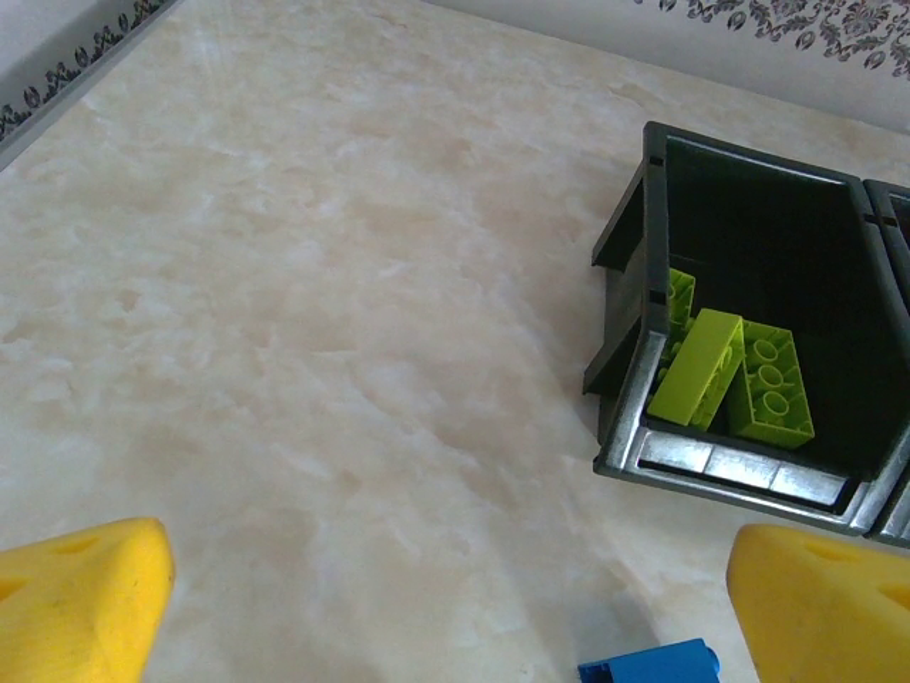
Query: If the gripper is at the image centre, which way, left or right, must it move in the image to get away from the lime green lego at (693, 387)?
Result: Left.
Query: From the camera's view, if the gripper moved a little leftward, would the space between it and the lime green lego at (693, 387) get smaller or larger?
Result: Larger.
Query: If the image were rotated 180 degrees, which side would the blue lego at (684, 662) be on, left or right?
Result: Left.
